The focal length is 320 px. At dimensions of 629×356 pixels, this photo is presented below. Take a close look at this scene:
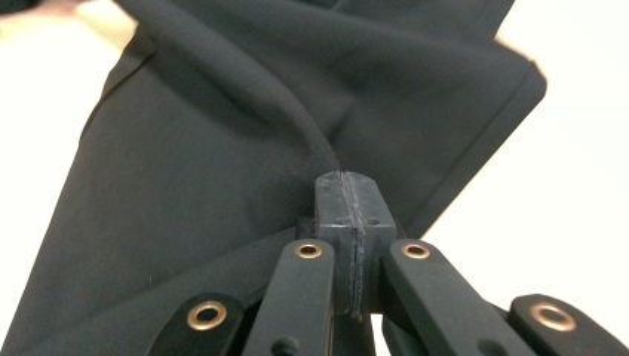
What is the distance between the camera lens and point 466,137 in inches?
6.66

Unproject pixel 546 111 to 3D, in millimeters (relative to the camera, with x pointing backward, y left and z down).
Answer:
(-186, -135, -38)

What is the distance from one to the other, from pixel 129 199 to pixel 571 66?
0.871 feet

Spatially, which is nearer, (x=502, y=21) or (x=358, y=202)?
(x=358, y=202)

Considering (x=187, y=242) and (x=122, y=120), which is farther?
(x=122, y=120)

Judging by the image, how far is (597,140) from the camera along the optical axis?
0.18 m

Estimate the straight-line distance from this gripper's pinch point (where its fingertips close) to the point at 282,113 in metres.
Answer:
0.06

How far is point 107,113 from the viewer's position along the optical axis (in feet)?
0.57

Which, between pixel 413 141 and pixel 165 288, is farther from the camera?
pixel 413 141

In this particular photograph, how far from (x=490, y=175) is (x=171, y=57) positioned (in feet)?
0.61

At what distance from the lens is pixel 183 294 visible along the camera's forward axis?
126mm

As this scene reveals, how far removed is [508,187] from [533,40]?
110 mm

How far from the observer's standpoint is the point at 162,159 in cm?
16.3

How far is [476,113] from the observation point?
0.569 feet

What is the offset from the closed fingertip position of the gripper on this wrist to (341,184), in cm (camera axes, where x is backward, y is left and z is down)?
(1.2, 0.0, -0.4)

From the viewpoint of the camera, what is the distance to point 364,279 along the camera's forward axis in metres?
0.08

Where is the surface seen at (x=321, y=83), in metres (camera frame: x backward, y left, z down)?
(-0.174, -0.004, -0.051)

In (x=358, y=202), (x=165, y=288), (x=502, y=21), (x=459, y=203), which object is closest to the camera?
(x=358, y=202)

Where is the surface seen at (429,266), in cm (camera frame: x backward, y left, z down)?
(-6.6, -2.4, 1.8)

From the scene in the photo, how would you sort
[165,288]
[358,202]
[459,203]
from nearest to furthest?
[358,202] → [165,288] → [459,203]

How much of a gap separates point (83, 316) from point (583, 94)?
278 millimetres

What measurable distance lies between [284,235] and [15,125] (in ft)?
0.55

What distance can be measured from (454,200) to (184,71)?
158 mm

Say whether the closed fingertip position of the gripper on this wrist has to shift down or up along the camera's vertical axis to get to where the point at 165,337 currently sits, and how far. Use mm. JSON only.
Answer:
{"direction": "down", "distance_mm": 19}

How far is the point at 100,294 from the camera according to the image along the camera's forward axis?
13.1 cm

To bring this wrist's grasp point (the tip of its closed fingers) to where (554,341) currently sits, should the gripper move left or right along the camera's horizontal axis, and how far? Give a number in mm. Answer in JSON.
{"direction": "right", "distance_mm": 28}

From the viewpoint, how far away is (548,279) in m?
0.15
